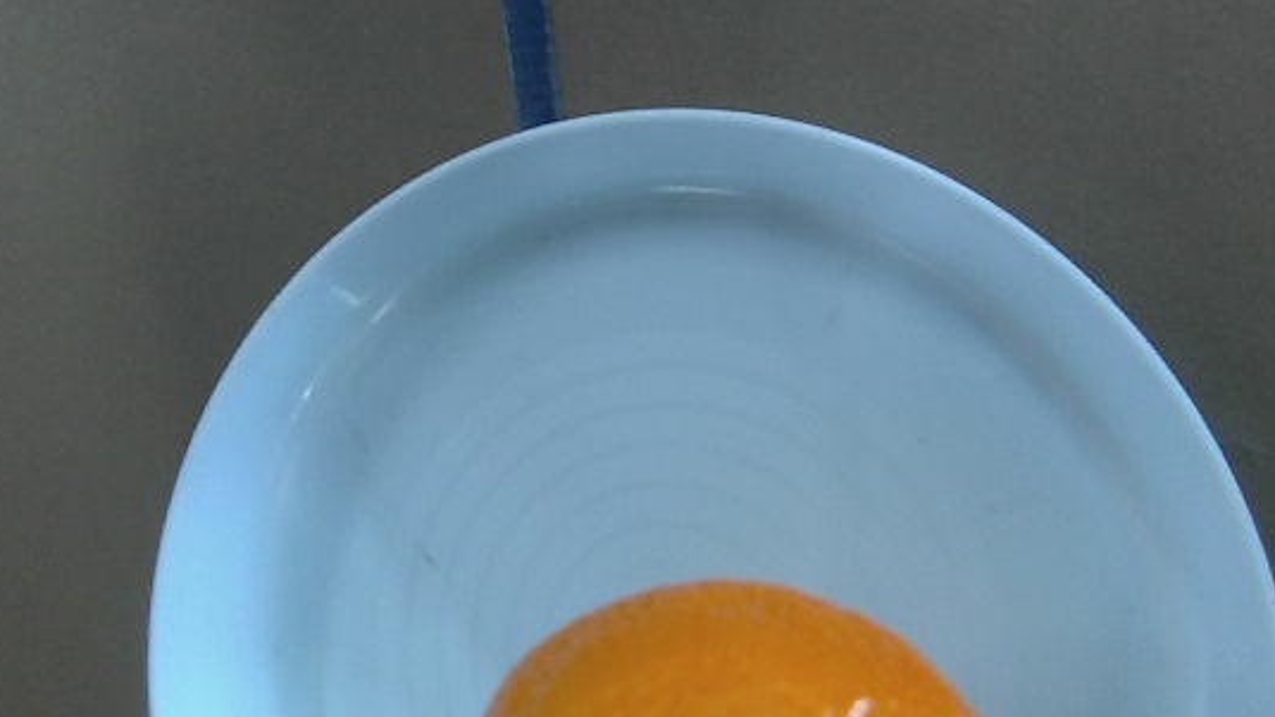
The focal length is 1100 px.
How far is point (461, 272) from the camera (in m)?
0.21
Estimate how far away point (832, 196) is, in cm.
18.5
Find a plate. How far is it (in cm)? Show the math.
Location: (639, 348)
Endpoints: (175, 490), (1238, 490)
Size in the image = 1238 − 175 = 1063 px
Physical size ≈ 17.9 cm
Distance = focal length × physical size ÷ size in the image = 1100 × 17.9 ÷ 1063 = 18.5 cm
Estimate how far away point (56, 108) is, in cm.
24.7
